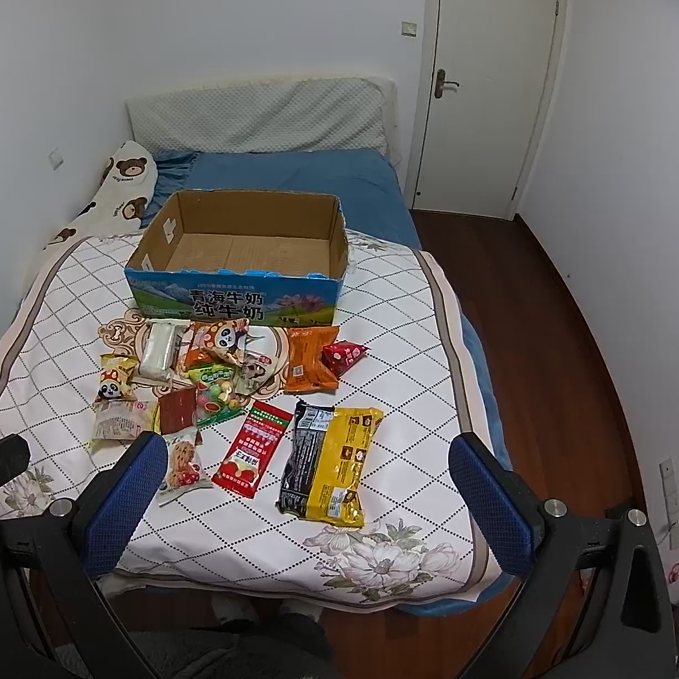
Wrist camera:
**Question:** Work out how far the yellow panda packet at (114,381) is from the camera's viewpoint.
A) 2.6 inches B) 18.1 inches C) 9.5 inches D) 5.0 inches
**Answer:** B

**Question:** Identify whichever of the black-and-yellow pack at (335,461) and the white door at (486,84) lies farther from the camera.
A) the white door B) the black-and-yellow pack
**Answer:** A

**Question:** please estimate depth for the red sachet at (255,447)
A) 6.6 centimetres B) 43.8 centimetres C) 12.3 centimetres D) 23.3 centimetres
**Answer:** B

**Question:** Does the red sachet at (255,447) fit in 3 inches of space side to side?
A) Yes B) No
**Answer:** A

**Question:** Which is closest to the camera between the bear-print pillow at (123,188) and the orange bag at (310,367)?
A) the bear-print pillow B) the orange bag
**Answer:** B

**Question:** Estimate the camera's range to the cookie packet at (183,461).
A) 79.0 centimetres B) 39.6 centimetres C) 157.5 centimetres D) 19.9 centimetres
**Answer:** B

